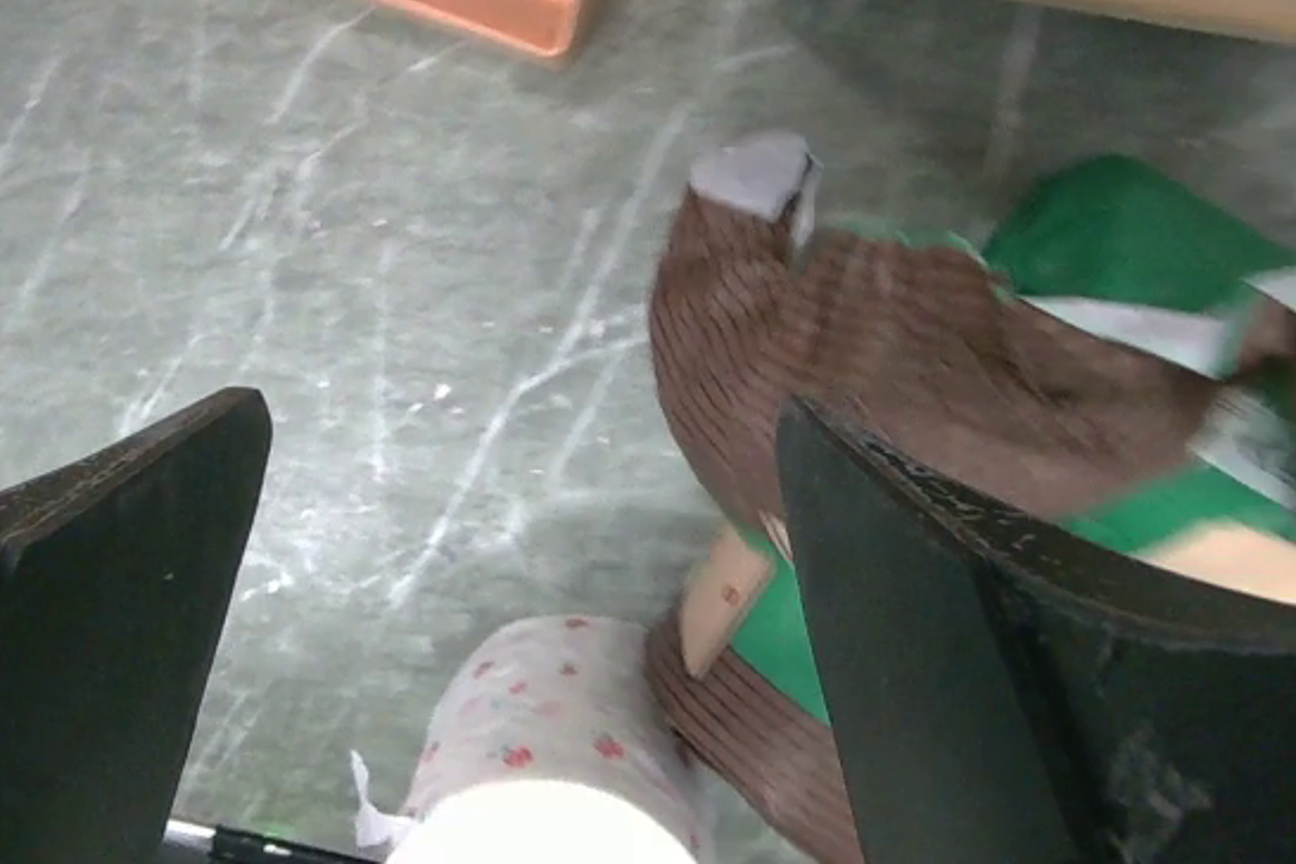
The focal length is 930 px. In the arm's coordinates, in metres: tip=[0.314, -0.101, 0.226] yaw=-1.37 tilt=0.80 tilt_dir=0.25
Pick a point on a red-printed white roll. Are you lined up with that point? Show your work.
Red-printed white roll: pixel (540, 782)
Where the gripper would land if lowered vertically: (600, 309)
Offset right in the picture ≈ -0.015 m
Offset up in the picture ≈ -0.128 m
Picture right, in the arm's axes = (cos(yaw), sin(yaw)) = (cos(-1.37), sin(-1.37)) = (0.199, -0.980)
Picture up, in the arm's axes = (-sin(yaw), cos(yaw)) = (0.980, 0.199)
Move = offset right · picture right + offset up · picture up = -0.015 · (0.199, -0.980) + (-0.128) · (0.980, 0.199) = (-0.128, -0.011) m
Goal = tip + move = (0.314, -0.101) + (-0.128, -0.011) = (0.186, -0.112) m
Length of the move = √((-0.128)² + (-0.011)²) = 0.128 m
Lined up (within 0.02 m)? 0.128 ≥ 0.02, so no
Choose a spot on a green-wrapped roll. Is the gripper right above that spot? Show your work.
Green-wrapped roll: pixel (1128, 236)
Where the gripper would land if lowered vertically: (600, 309)
Offset right in the picture ≈ 0.150 m
Offset up in the picture ≈ 0.029 m
Picture right, in the arm's axes = (cos(yaw), sin(yaw)) = (cos(-1.37), sin(-1.37)) = (0.199, -0.980)
Picture up, in the arm's axes = (-sin(yaw), cos(yaw)) = (0.980, 0.199)
Move = offset right · picture right + offset up · picture up = 0.150 · (0.199, -0.980) + 0.029 · (0.980, 0.199) = (0.058, -0.141) m
Goal = tip + move = (0.314, -0.101) + (0.058, -0.141) = (0.372, -0.242) m
Length of the move = √(0.058² + (-0.141)²) = 0.152 m
Lined up (within 0.02 m)? 0.152 ≥ 0.02, so no
